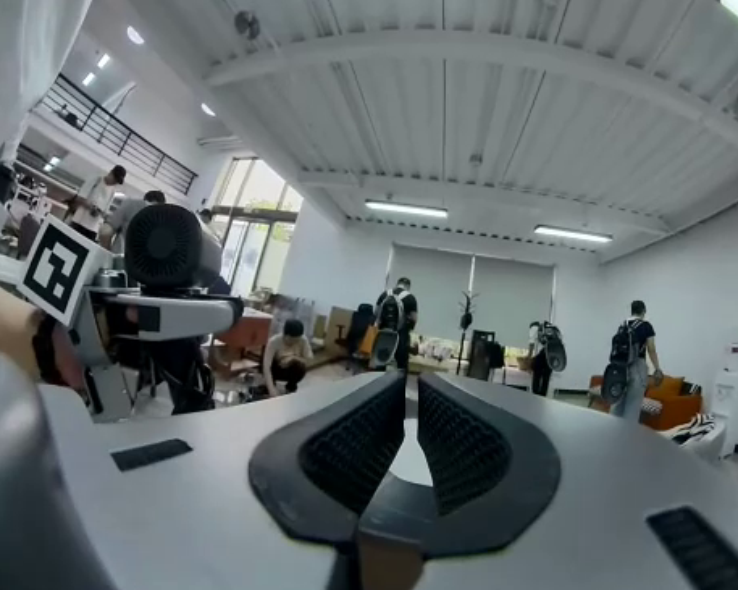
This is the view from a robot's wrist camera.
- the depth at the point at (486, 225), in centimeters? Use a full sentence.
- Looking through the camera, the point at (486, 225) is about 376.8 centimeters away.
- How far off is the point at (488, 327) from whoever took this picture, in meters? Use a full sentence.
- From the viewpoint of this photo, the point at (488, 327) is 4.262 meters away.
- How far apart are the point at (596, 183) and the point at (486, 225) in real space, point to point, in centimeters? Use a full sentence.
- The real-world distance between the point at (596, 183) and the point at (486, 225) is approximately 204.6 centimeters.
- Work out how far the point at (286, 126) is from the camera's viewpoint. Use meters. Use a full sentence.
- The point at (286, 126) lies at roughly 2.343 meters from the camera.
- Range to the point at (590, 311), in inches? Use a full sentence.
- From the viewpoint of this photo, the point at (590, 311) is 138.9 inches away.
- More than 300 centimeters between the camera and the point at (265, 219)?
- yes
